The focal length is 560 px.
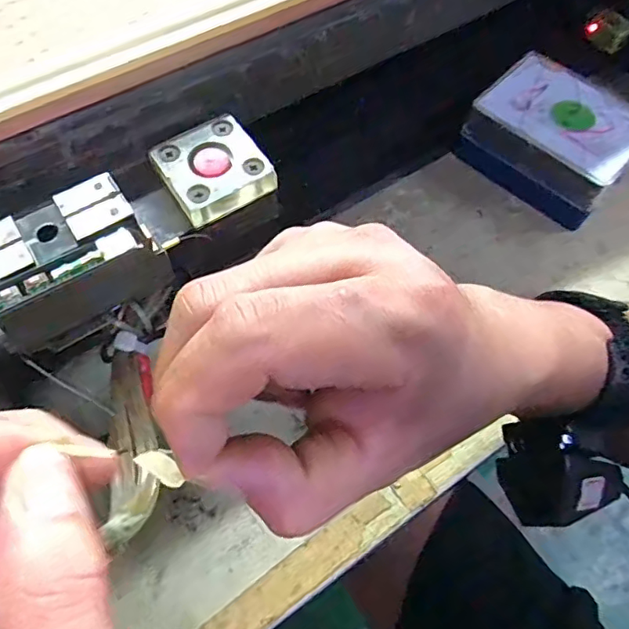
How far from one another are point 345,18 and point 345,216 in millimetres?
162

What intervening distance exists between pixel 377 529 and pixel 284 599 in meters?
0.060

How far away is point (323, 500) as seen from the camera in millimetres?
154

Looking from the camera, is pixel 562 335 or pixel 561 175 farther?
pixel 561 175

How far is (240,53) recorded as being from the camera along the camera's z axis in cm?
23.7

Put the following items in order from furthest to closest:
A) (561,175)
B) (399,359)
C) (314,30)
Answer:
(561,175)
(314,30)
(399,359)

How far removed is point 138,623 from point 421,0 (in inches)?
13.36

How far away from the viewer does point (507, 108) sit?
379 mm

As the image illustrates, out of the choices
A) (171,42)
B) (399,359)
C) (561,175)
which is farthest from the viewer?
(561,175)

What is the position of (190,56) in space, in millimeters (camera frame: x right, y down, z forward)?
(-52, -107, 226)

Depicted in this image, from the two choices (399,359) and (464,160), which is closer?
(399,359)

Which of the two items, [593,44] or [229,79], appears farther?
[593,44]

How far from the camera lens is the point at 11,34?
221 mm

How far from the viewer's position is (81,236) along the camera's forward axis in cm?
19.9

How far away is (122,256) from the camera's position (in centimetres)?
19.9

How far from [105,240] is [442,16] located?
0.211 metres

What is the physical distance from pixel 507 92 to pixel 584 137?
61 millimetres

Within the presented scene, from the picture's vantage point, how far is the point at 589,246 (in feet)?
1.272

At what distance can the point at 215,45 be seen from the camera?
22.7 cm

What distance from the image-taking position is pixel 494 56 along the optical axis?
38.9cm

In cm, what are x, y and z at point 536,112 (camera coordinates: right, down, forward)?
(15.4, -14.1, 38.0)

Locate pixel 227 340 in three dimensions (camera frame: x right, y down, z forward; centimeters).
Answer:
(-2.0, 0.6, 12.7)

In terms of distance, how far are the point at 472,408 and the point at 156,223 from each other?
0.142 metres
